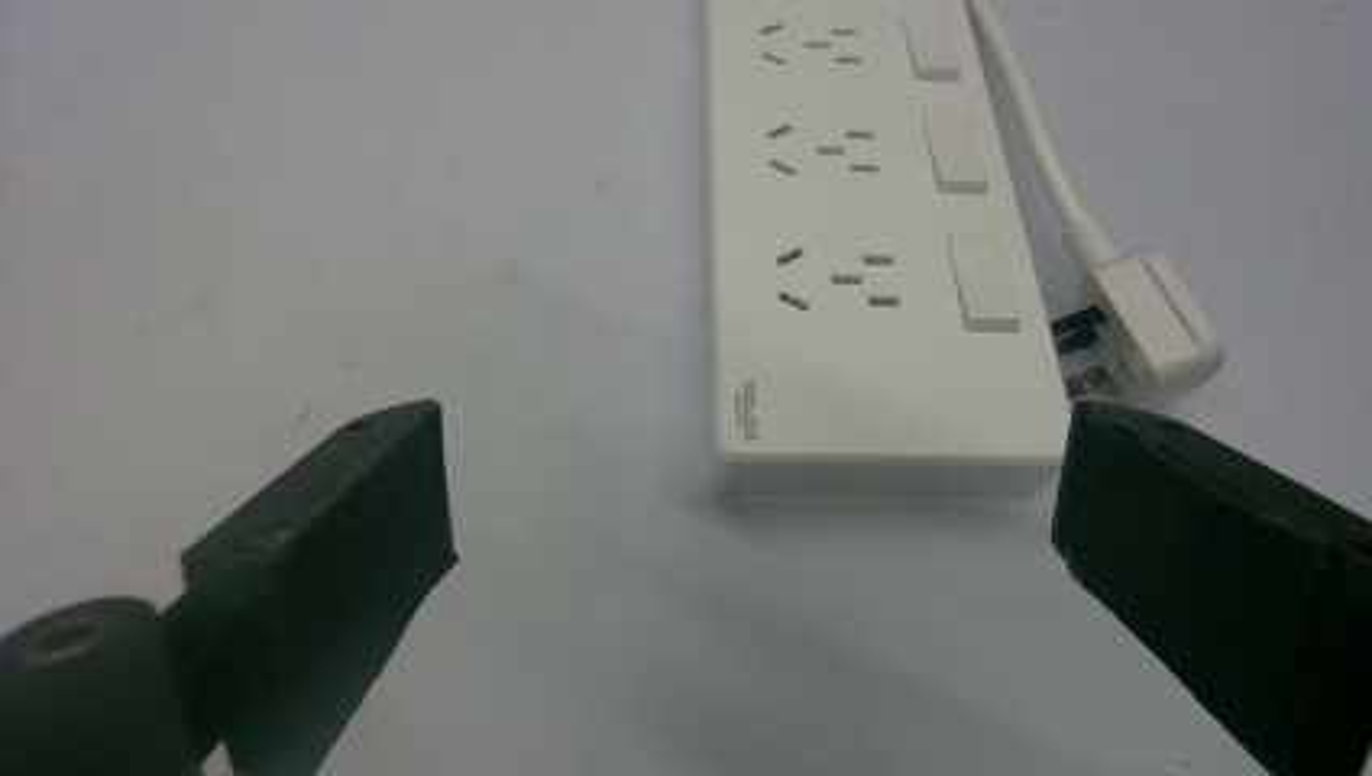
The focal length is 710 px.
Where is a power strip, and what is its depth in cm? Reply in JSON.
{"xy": [888, 379], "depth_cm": 17.0}
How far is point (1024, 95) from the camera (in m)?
0.221
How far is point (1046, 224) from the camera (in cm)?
22.3
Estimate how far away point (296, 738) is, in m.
0.064
